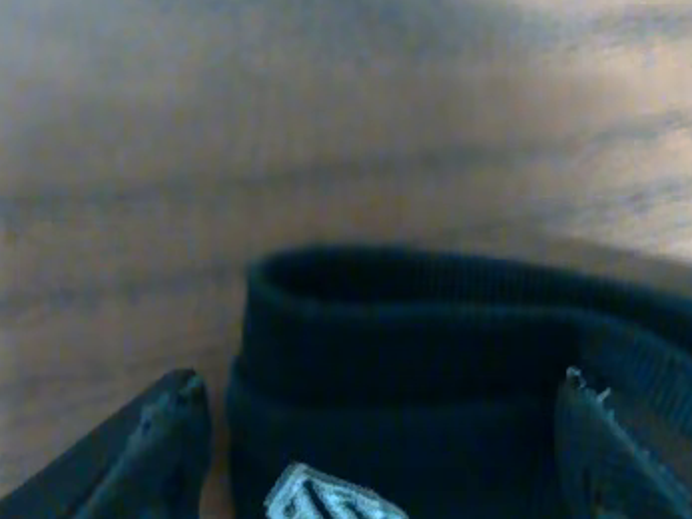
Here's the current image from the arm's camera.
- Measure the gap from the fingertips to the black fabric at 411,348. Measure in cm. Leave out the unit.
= 1.0
